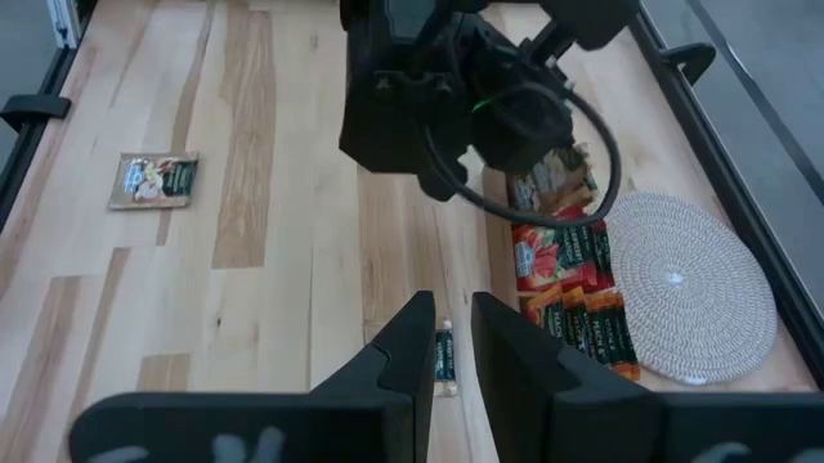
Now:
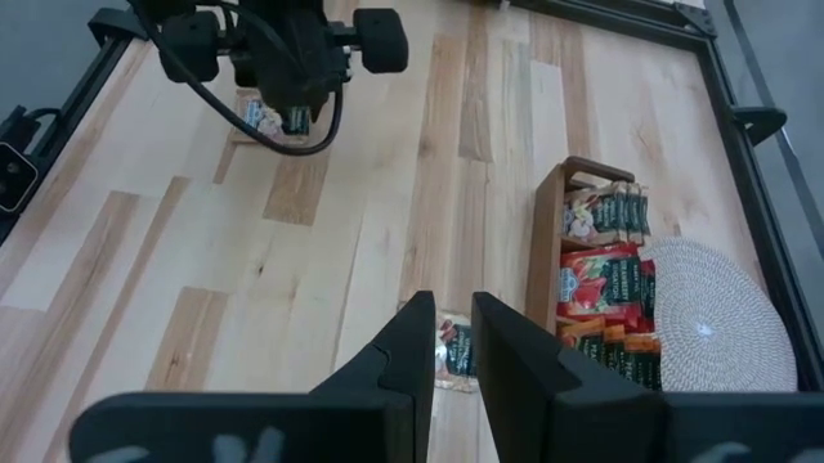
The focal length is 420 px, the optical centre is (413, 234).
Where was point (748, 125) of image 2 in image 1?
[681, 65]
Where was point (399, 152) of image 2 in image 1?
[338, 172]
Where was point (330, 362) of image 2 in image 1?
hidden
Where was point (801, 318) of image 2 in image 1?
[767, 244]
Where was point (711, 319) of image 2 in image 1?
[680, 266]
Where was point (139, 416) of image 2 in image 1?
on the gripper
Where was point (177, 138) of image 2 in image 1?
[111, 209]
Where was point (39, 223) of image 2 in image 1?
out of view
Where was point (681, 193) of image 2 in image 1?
[628, 147]
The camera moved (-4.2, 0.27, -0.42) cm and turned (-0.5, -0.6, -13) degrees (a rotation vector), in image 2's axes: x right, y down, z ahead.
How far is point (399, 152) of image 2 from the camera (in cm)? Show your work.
Match in image 1: (338, 172)
Lens distortion: small
Corrected for the turn = (338, 172) rotated by (0.5, 0.6, 13) degrees = (359, 154)
Disparity in x = 359 - 399 = -40 px
Pixels from centre = 359 - 413 = -54 px
Depth = (focal length * move right - pixels from centre * move ahead) / disparity = (420 * (-4.2) - (-54) * (-0.42)) / (-40) = (-1764 - 22.68) / (-40) = -1786.68 / (-40) = 44.7 cm
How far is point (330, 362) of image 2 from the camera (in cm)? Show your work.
Match in image 1: hidden, so can't triangulate
Estimated depth ~ 33.5 cm
